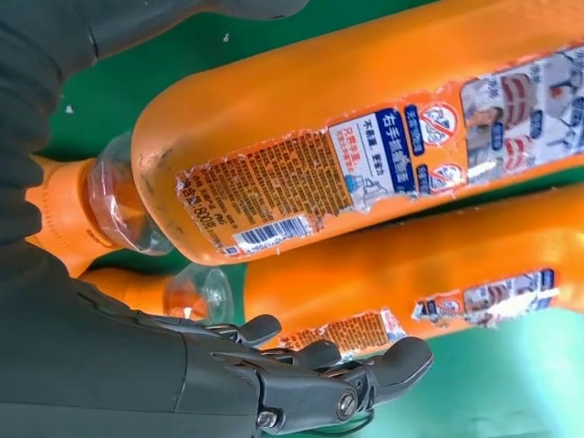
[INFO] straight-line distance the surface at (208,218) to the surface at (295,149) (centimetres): 5
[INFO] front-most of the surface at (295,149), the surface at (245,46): surface at (295,149)
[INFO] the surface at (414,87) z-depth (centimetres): 14
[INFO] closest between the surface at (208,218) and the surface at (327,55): surface at (327,55)
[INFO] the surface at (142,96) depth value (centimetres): 21
